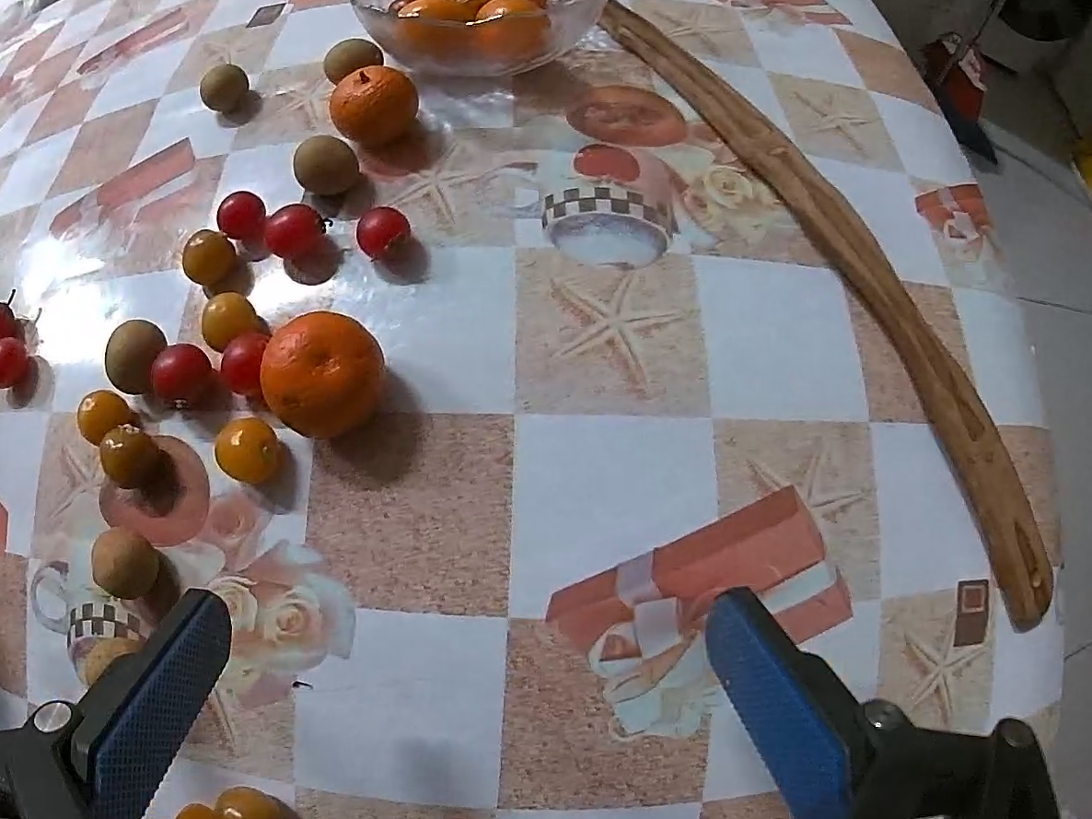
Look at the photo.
1. Quick check: width of the orange at (323, 364)? Give it in mm. No need to be exact.
37 mm.
2. What distance separates the orange at (323, 364) from the camera? Give it in mm. No need to be exact.
160 mm.
3. please estimate depth for the long wooden stick
Give it in mm. No need to be exact.
171 mm.
